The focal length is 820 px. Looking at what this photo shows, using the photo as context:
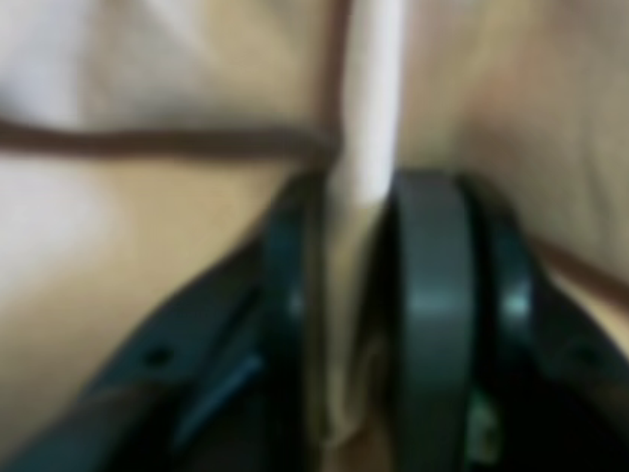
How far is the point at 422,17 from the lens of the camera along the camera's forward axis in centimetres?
11.0

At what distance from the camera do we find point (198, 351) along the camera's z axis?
0.285ft

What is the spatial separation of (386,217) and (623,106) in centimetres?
3.3

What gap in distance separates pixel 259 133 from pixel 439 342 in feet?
0.149

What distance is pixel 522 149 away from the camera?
0.109m

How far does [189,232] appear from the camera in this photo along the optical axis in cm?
12.9

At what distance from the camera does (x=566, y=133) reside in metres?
0.105

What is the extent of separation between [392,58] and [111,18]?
0.038 metres

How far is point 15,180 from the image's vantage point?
134mm

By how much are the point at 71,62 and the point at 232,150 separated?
0.025m

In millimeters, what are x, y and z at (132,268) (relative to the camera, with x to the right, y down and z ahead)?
(-28, 5, 132)

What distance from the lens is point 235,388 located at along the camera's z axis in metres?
0.088

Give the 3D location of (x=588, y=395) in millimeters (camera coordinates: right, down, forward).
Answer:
(27, 15, 77)

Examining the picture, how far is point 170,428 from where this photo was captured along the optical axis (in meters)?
0.078

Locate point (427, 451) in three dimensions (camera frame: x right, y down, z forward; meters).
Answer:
(0.013, 0.025, 0.095)

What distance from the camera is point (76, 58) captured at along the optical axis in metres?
0.116
